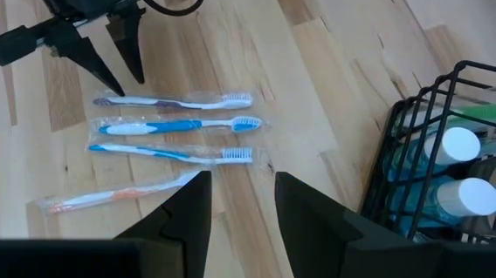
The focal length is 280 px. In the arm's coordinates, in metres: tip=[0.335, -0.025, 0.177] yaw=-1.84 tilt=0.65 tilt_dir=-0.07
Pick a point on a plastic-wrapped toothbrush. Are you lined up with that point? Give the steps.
Plastic-wrapped toothbrush: pixel (235, 101)
Where the gripper would land if lowered straight down: (254, 202)
Offset right in the image ≈ -0.017 m
Offset up in the image ≈ 0.109 m
Image right, in the arm's axes = (cos(yaw), sin(yaw)) = (cos(-1.84), sin(-1.84)) = (-0.266, -0.964)
Image up, in the arm's axes = (-sin(yaw), cos(yaw)) = (0.964, -0.266)
Move = offset right · image right + offset up · image up = -0.017 · (-0.266, -0.964) + 0.109 · (0.964, -0.266) = (0.110, -0.013) m
Target = tip + move = (0.335, -0.025) + (0.110, -0.013) = (0.445, -0.038) m
Distance to move = √(0.110² + (-0.013)²) = 0.111 m
Lined up (within 0.02 m)? 0.111 ≥ 0.02, so no
